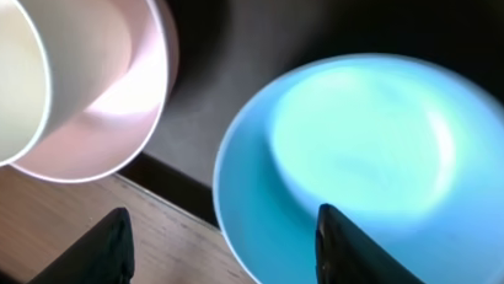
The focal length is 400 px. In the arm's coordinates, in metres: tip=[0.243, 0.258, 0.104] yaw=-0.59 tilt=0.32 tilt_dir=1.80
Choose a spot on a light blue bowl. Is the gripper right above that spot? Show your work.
Light blue bowl: at (454, 212)
Where the gripper would land: (266, 126)
Offset right in the picture ≈ 0.086 m
Offset up in the picture ≈ -0.037 m
Picture right, in the arm's axes = (cos(yaw), sin(yaw)) = (cos(-0.59), sin(-0.59)) = (0.831, -0.556)
Picture up, in the arm's axes = (-sin(yaw), cos(yaw)) = (0.556, 0.831)
Move = offset right × picture right + offset up × picture up = 0.086 × (0.831, -0.556) + (-0.037) × (0.556, 0.831) = (0.051, -0.079) m
New position = tip + move = (0.243, 0.258) + (0.051, -0.079) = (0.294, 0.179) m
Length of the move = √(0.051² + (-0.079)²) = 0.094 m
Lined up (within 0.02 m)? 0.094 ≥ 0.02, so no
